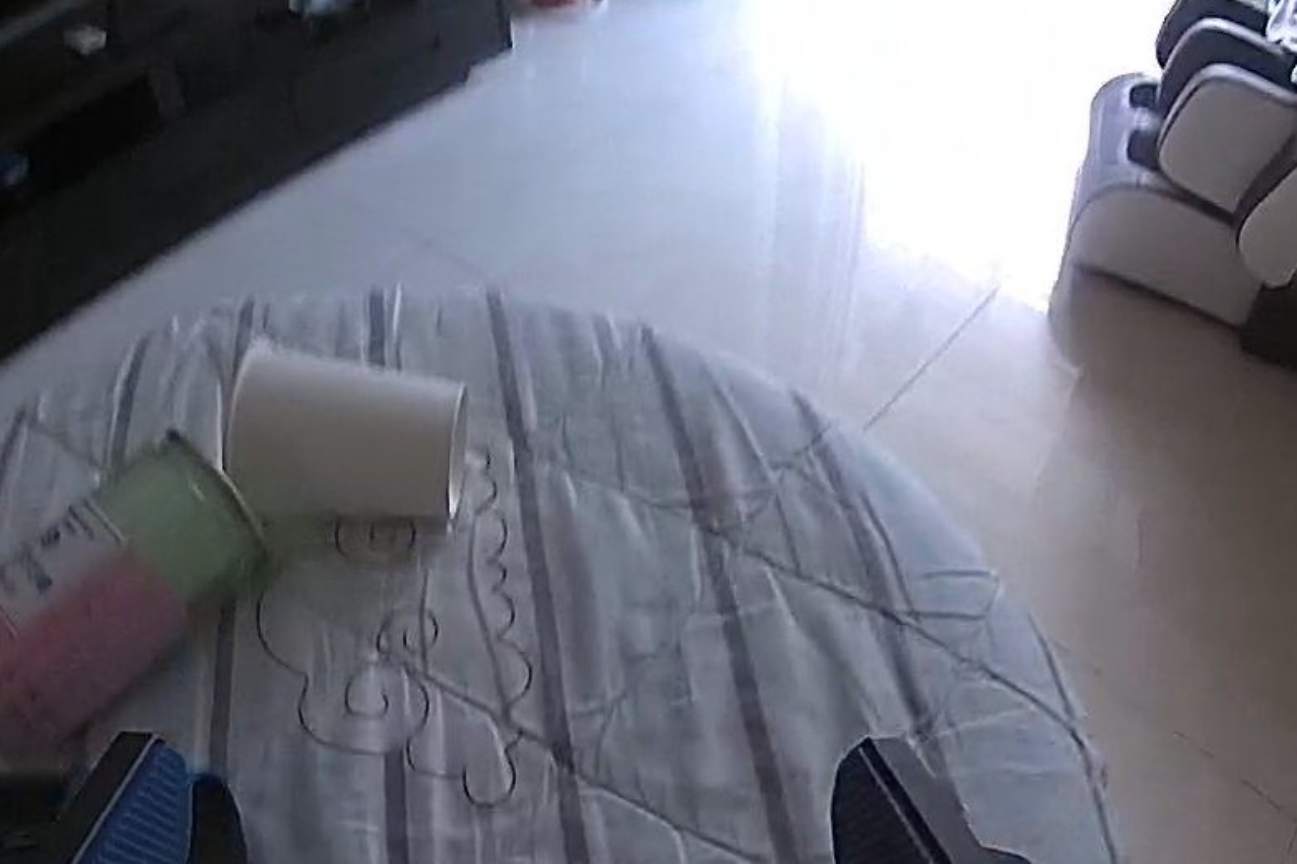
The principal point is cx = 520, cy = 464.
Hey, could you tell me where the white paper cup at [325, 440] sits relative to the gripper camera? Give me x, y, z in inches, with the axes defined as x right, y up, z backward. -2.7, 0.7, -15.1
